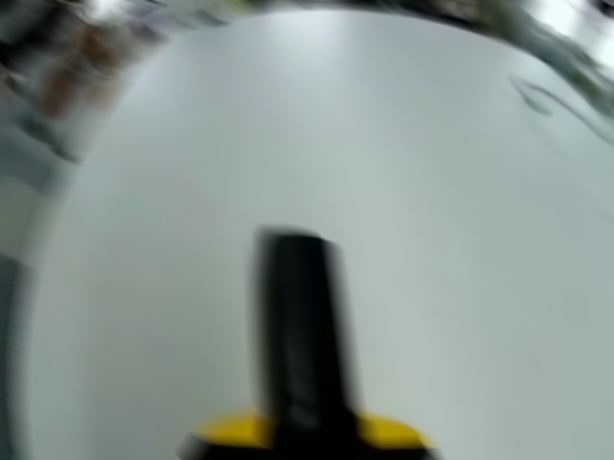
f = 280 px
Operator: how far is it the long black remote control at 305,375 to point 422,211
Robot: 130 mm
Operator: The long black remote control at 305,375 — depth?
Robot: 102 mm
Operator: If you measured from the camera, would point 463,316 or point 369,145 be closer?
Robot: point 463,316
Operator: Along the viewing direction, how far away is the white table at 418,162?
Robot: 206 mm
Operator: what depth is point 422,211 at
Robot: 179 mm
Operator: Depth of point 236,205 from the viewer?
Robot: 181 mm
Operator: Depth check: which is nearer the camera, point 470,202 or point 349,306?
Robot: point 349,306
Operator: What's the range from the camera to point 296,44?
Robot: 355 mm
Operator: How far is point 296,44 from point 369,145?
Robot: 259 mm
